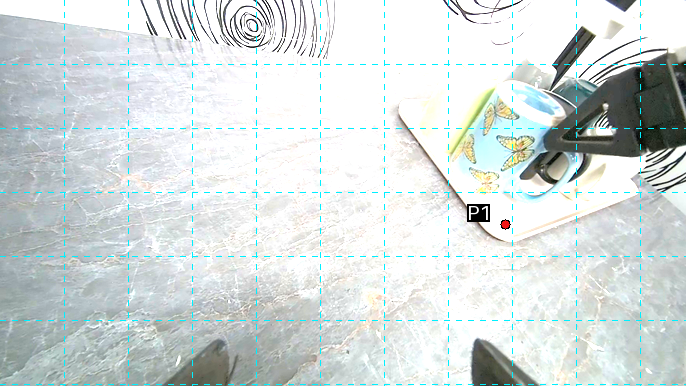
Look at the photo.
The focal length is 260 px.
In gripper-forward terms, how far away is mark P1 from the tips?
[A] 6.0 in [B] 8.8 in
[B] 8.8 in
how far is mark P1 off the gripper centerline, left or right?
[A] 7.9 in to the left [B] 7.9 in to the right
[B] 7.9 in to the right
